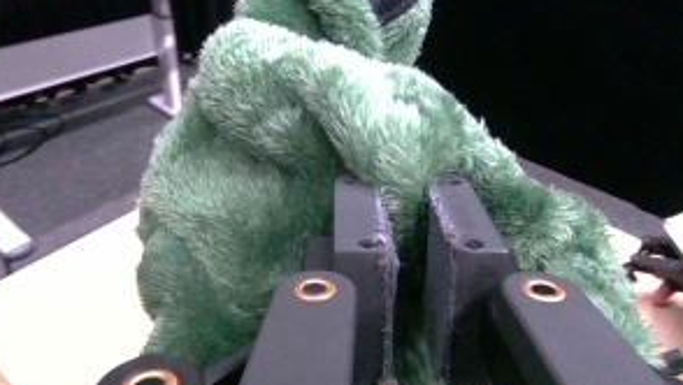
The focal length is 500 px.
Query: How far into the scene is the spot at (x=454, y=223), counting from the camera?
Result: That's 83 mm.
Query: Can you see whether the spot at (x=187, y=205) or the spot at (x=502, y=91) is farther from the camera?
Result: The spot at (x=502, y=91), by depth.
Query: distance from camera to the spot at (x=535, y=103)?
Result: It's 1224 mm away.
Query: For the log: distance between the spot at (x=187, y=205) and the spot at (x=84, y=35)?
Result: Somewhere around 1824 mm.
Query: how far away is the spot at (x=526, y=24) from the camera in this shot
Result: It's 1157 mm away.
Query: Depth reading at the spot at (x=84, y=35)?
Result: The camera is 1658 mm from the spot at (x=84, y=35).
